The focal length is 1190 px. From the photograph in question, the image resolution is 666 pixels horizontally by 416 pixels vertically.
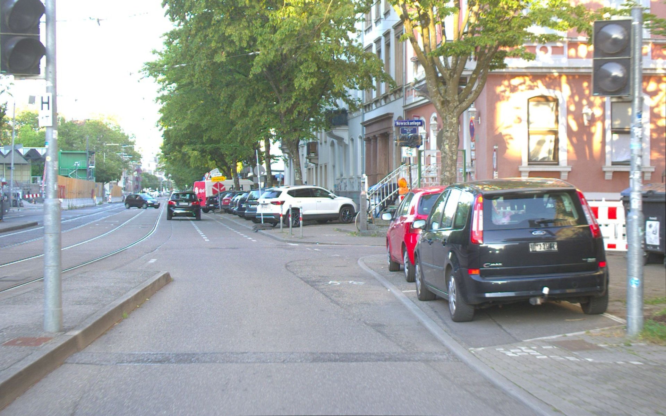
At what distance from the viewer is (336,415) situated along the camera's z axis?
8091mm

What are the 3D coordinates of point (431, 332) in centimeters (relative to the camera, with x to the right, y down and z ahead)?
(109, 139, 1294)

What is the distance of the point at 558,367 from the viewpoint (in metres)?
10.1

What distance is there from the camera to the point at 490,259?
12.8 m

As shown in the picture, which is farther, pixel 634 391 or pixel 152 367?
pixel 152 367

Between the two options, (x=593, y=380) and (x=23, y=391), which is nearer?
(x=23, y=391)

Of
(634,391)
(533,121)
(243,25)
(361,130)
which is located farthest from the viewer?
(361,130)

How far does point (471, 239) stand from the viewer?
1302 centimetres

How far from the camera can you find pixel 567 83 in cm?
3487

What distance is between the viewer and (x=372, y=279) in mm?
20164

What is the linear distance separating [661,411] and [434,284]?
7.62m

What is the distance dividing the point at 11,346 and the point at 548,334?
537cm

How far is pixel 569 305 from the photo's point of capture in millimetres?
13356

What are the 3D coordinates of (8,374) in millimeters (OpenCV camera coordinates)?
(-2352, 1233, 8660)

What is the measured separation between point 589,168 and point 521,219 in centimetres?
2257

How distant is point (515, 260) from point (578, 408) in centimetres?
471

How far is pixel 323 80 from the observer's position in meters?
44.1

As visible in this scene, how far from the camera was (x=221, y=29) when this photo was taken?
45.5 m

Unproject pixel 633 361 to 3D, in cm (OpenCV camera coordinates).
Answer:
(265, 137, 1040)

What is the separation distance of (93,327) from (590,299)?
17.7 feet

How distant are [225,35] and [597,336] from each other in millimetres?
35038

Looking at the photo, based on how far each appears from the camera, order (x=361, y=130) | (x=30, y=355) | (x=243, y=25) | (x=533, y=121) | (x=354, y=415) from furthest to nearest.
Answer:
(x=361, y=130)
(x=243, y=25)
(x=533, y=121)
(x=30, y=355)
(x=354, y=415)

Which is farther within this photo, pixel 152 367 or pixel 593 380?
pixel 152 367
